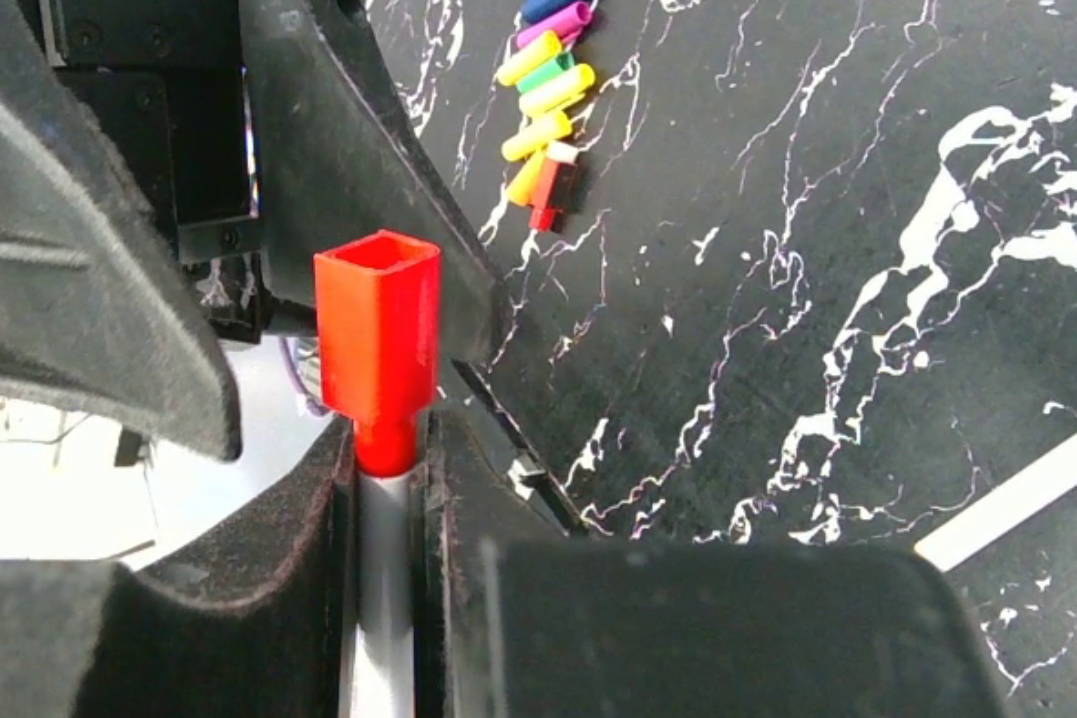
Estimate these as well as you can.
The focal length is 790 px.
**Find the distance between the red pen cap seen at <381, 272> and the camera.
[A] 7 inches [B] 4 inches [C] 12 inches [D] 21 inches**
[B] 4 inches

**Would the red pen cap seen at <381, 272> make it through a 1.5 inches-wide passage?
[A] Yes [B] No**
[A] Yes

